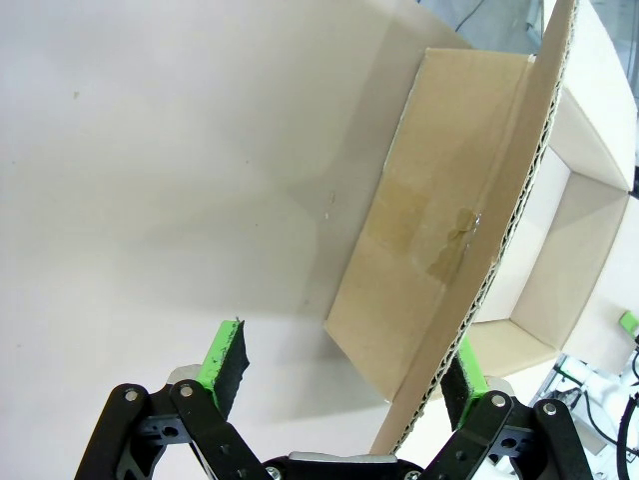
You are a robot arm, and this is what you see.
The point at (325,156) sits 10 inches from the camera.
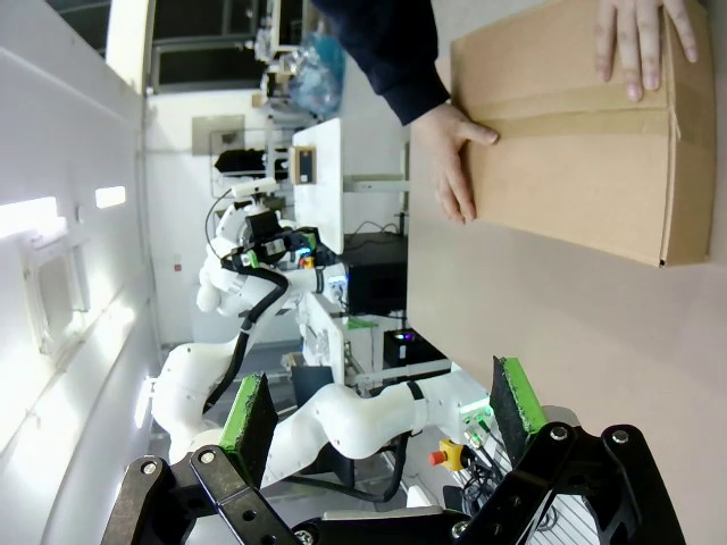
The point at (599,412) sits 18 inches from the camera.
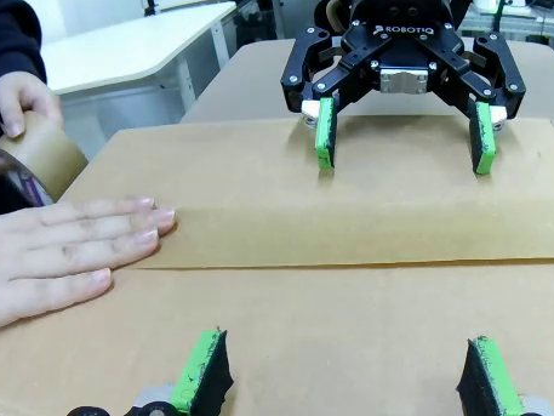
The point at (500,103) sits 9 inches from the camera.
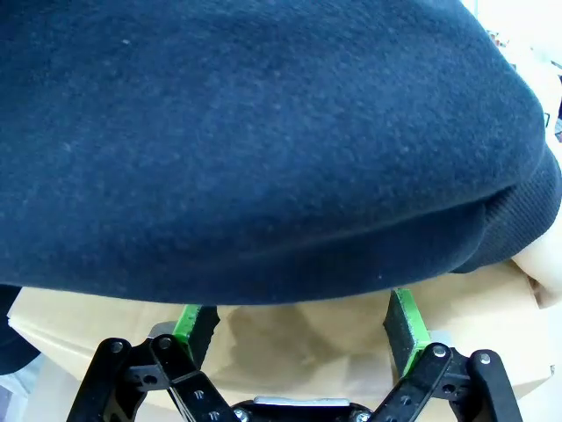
The point at (39,253) sits 3 inches from the camera.
